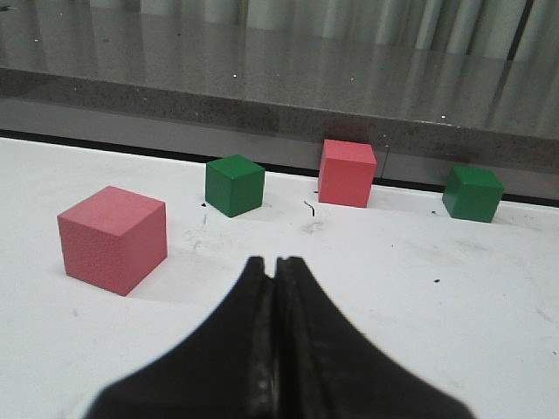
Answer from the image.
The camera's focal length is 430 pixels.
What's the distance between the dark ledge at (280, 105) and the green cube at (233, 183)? The straight-line distance between the dark ledge at (280, 105) and the green cube at (233, 183) is 146 mm.
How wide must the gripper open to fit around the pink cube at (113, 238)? The real width of the pink cube at (113, 238) is roughly 96 mm.
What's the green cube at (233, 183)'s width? To grasp the green cube at (233, 183), the gripper must open about 66 mm.
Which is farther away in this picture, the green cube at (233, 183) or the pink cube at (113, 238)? Of the green cube at (233, 183) and the pink cube at (113, 238), the camera is farther from the green cube.
